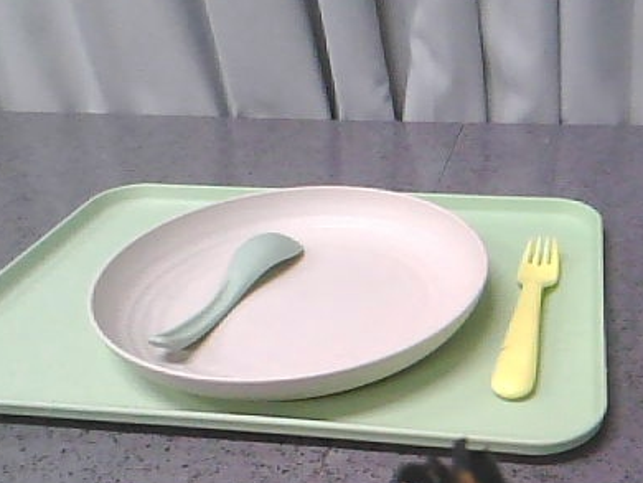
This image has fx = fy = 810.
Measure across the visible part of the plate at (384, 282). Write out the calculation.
True size ≈ 22.0 cm
Edges: (96, 328), (486, 260)
Apparent size = √((486 − 96)² + (328 − 260)²) = 396 px
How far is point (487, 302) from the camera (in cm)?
49.3
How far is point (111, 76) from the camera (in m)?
0.820
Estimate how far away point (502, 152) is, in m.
0.707
